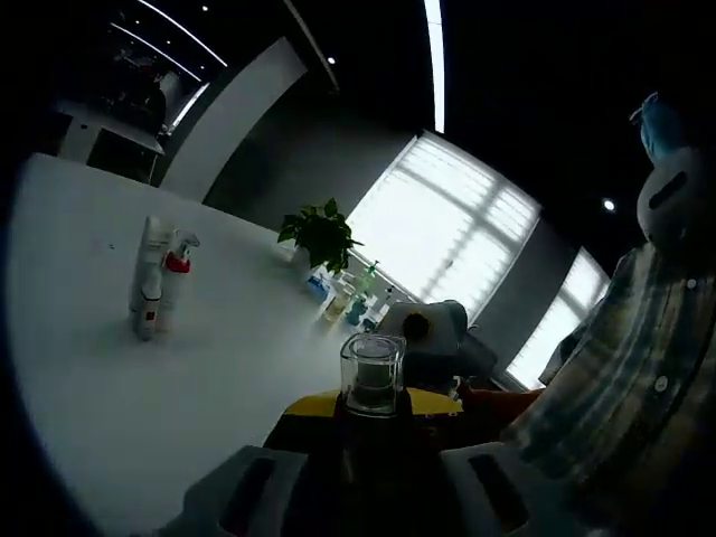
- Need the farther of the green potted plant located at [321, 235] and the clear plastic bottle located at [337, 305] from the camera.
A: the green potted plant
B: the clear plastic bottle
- A
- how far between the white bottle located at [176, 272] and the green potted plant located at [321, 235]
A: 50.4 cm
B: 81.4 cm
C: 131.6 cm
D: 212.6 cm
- B
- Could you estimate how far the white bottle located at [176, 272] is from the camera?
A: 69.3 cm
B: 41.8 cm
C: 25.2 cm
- C
